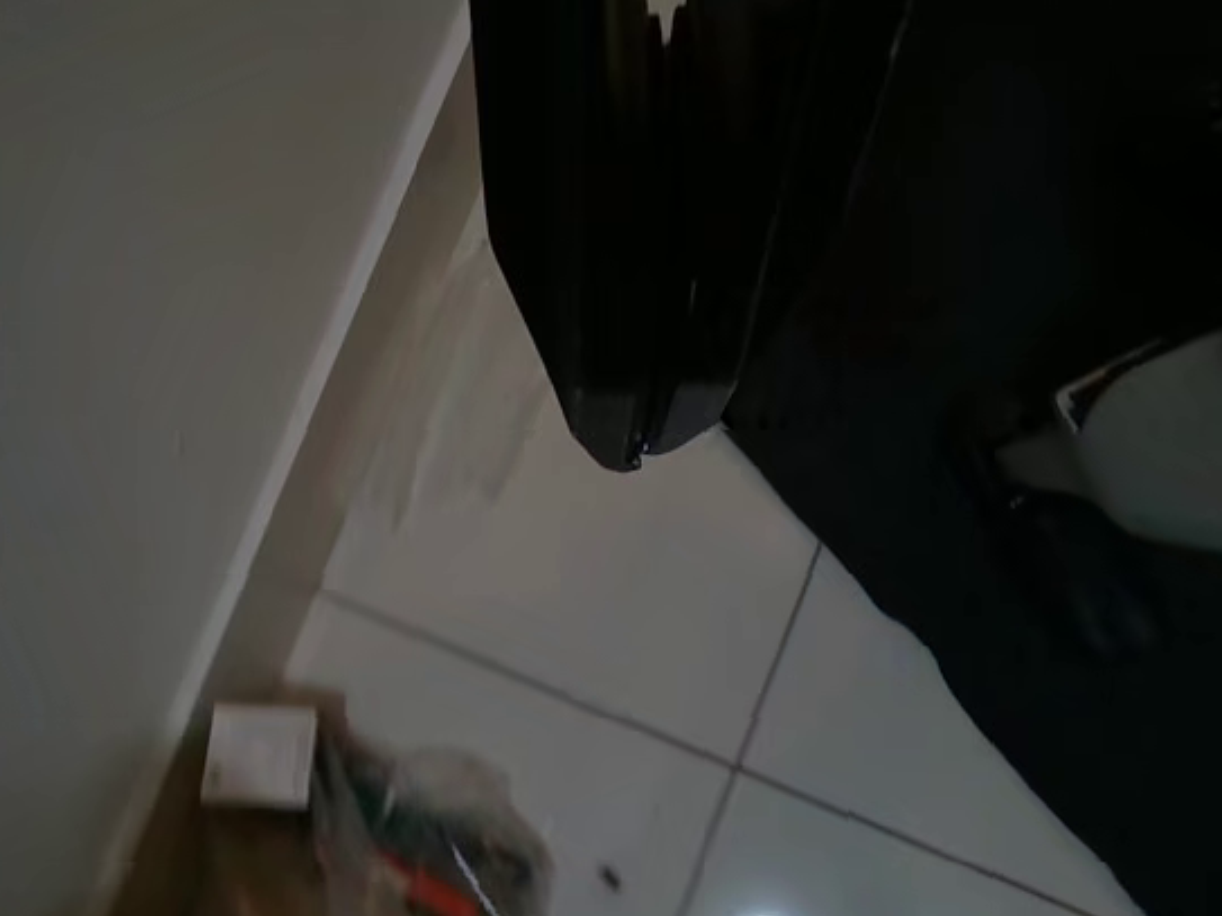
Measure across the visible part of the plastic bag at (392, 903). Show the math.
Physical span ≈ 22.7 cm
Opposite edges: (232, 903), (547, 903)
Apparent span = 547 − 232 = 315 px
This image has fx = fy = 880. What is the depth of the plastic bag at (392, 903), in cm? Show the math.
Depth = focal length × physical span ÷ apparent span = 880 × 22.7 ÷ 315 = 63.4 cm
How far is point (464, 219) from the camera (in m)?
0.757
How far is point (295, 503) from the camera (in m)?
0.683
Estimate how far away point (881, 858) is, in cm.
62.2
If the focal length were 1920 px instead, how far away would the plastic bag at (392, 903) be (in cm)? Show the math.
Depth = focal length × physical span ÷ apparent span = 1920 × 22.7 ÷ 315 = 138.4 cm
